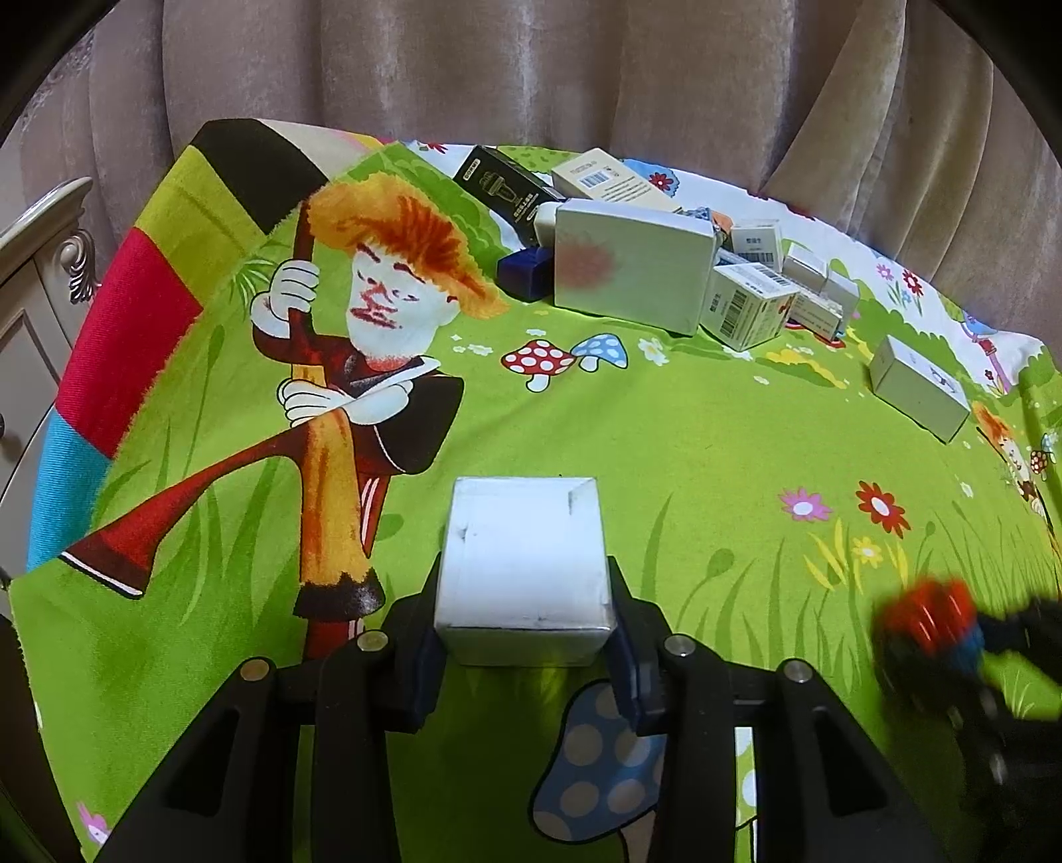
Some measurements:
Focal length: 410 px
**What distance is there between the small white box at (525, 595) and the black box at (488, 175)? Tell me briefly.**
Estimated: 11 inches.

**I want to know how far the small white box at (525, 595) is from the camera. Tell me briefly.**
The small white box at (525, 595) sits about 3 inches away.

